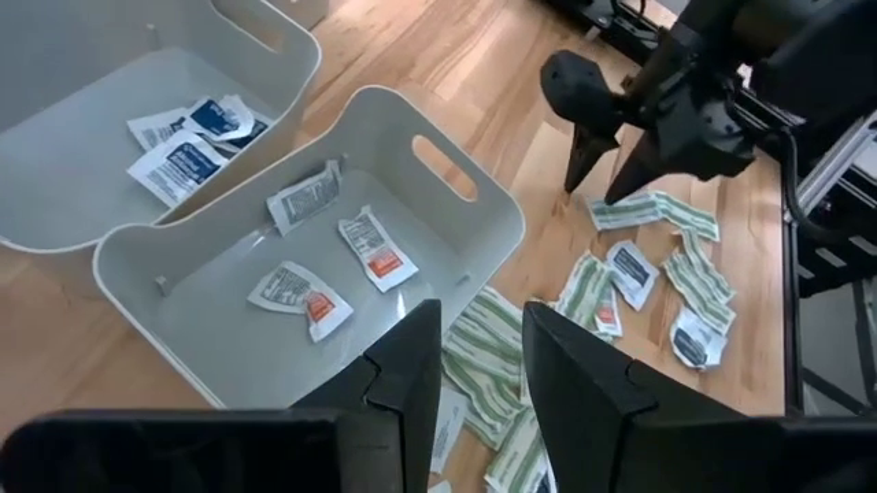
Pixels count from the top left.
Q1. If this photo were printed mirror-reversed across a two-page spread, which page would the bin at x=181, y=269 be on, left or right?
A1. right

Q2. Is it true that the part of the bin at x=181, y=269 is anywhere but the right half of the image?
A2. yes

